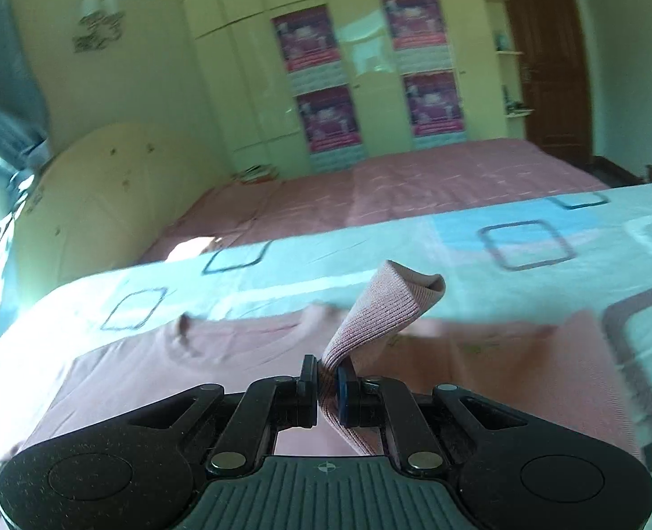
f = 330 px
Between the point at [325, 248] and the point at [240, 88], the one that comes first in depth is the point at [325, 248].
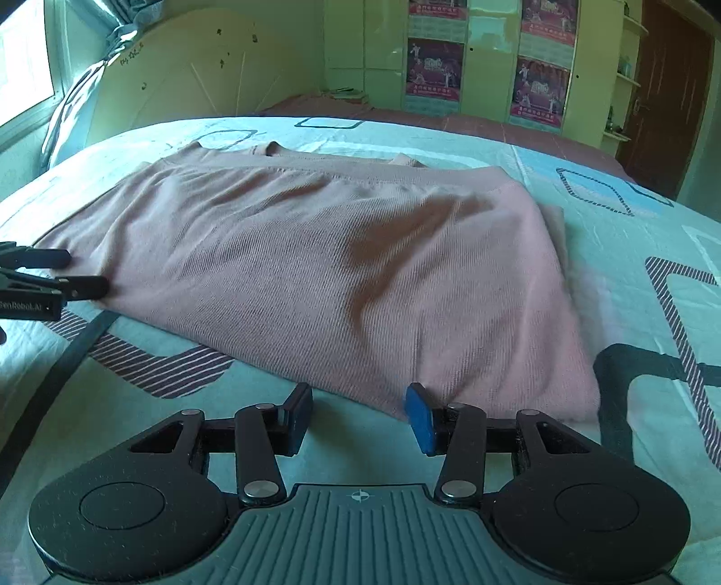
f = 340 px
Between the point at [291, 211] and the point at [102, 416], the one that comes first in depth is the point at [102, 416].
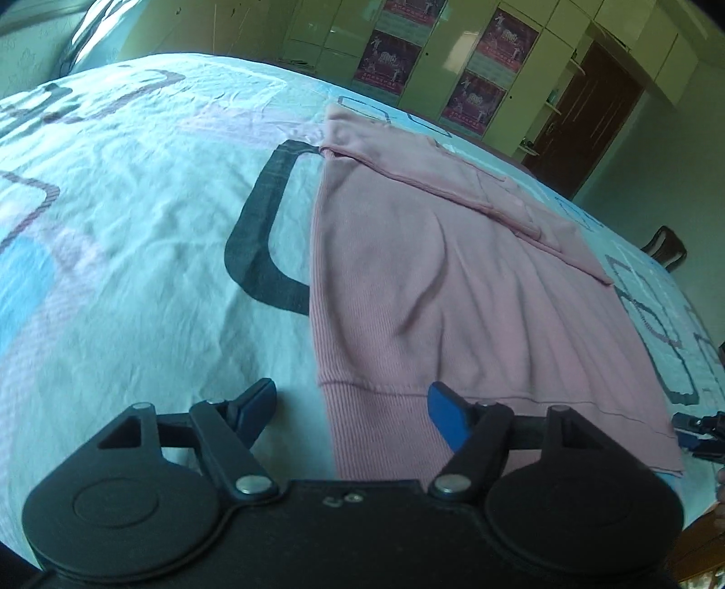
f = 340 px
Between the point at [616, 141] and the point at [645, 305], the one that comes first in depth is the point at [645, 305].
